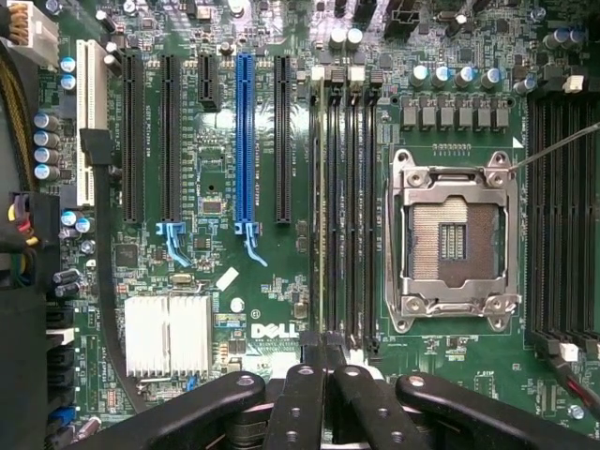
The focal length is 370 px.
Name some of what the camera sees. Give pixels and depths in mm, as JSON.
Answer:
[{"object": "green motherboard", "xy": [224, 187], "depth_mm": 205}, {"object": "open processor socket", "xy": [454, 242], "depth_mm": 207}]

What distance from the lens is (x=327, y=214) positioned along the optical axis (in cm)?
20.5

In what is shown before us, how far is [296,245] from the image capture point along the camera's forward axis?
206 mm

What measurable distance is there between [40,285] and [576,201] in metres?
0.295

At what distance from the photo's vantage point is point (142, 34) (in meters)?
0.203

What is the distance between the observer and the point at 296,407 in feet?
0.285

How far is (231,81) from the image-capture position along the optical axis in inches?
8.05

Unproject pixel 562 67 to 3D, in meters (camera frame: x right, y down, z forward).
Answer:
(0.152, -0.093, 0.210)

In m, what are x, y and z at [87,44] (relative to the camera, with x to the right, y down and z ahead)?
(-0.109, -0.095, 0.188)

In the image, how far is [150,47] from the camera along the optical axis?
7.96 inches

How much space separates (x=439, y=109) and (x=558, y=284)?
12.1 cm

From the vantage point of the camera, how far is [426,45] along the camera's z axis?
20.7 cm

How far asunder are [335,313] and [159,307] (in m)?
0.094

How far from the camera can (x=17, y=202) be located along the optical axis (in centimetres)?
17.4

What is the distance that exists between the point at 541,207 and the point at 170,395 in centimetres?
23.3
